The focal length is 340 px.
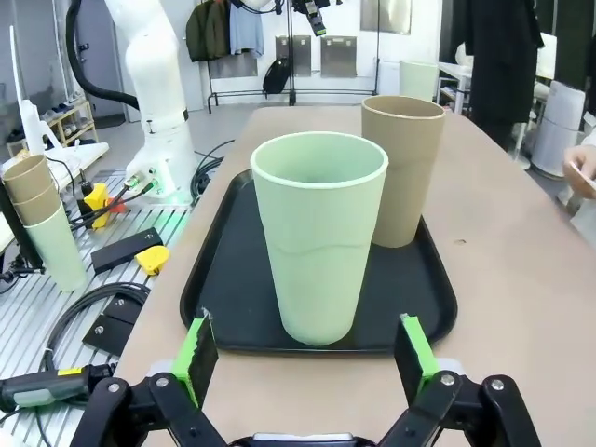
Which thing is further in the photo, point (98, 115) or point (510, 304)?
point (98, 115)

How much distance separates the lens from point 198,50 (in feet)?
10.804

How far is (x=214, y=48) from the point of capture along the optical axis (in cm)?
330.2

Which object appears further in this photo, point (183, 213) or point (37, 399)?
point (183, 213)

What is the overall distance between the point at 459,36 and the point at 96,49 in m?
4.722

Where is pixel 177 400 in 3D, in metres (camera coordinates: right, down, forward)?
(-0.035, 0.048, 0.082)

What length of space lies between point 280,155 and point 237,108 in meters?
3.995

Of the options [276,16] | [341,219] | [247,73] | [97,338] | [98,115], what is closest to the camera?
[341,219]

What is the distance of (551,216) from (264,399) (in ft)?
1.627

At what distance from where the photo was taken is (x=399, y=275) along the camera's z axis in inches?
13.59

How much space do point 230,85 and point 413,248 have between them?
4.041m

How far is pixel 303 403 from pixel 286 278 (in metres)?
0.099

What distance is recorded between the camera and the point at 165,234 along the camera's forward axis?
0.667 meters

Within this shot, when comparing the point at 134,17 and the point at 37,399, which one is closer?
the point at 37,399

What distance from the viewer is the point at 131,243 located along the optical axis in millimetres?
611

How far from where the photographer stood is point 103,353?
16.27 inches

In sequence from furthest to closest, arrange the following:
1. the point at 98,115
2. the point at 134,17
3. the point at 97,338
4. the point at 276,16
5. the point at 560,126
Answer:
the point at 98,115 > the point at 276,16 > the point at 560,126 > the point at 134,17 > the point at 97,338

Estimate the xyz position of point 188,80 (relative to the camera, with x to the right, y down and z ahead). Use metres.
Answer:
(-1.399, -1.854, 3.699)

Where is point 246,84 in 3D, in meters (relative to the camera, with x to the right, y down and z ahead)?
(-0.690, -1.804, 3.829)

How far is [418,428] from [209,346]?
0.294 feet

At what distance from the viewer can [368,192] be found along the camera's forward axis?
18.7 cm

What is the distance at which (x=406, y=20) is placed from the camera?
10.565 feet

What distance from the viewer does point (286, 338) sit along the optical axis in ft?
0.938
